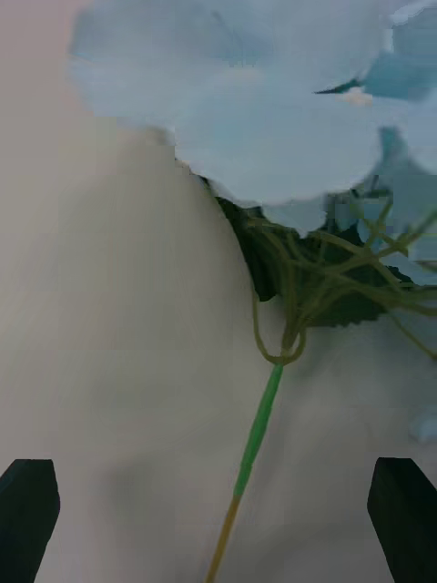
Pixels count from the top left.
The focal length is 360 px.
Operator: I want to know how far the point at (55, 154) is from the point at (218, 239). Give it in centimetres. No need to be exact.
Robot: 8 cm
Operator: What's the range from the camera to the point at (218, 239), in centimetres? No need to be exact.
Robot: 16 cm
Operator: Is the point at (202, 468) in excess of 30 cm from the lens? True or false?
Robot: false
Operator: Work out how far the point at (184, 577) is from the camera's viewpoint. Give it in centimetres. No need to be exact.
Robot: 13 cm
